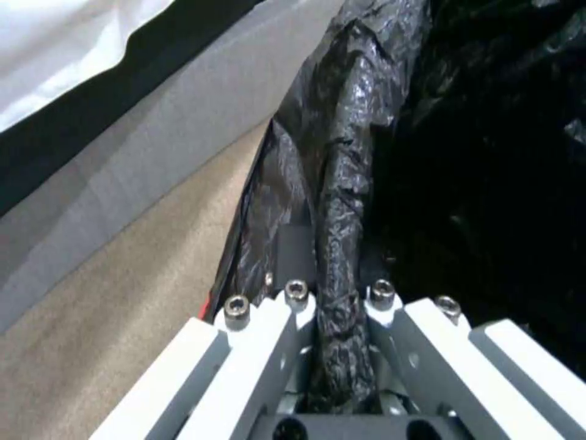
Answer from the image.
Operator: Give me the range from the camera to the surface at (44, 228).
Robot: Somewhere near 404 millimetres.
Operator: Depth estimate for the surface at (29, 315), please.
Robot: Close to 442 millimetres.
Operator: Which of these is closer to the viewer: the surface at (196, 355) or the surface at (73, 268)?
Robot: The surface at (196, 355).
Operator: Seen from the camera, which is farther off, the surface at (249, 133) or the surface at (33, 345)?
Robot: The surface at (249, 133) is farther.
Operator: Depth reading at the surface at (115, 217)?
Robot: It's 493 millimetres away.
